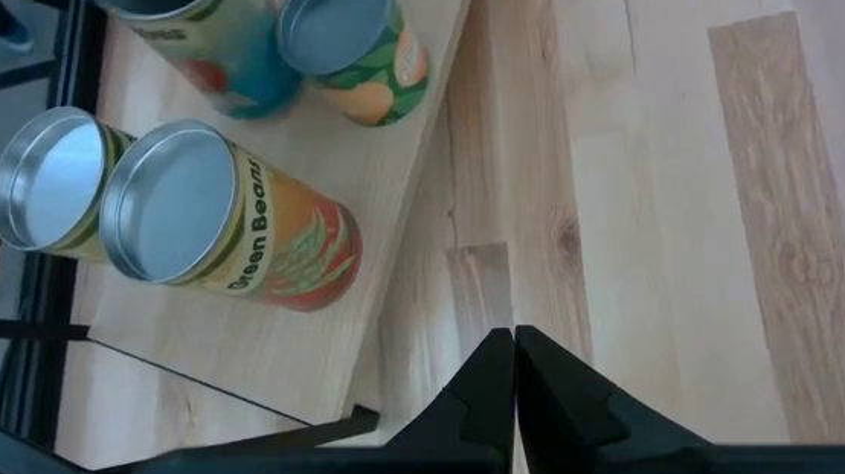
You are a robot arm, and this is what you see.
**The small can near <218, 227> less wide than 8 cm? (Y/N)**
Y

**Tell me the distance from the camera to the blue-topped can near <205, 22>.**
In this image, the depth of the blue-topped can near <205, 22> is roughly 22.7 cm.

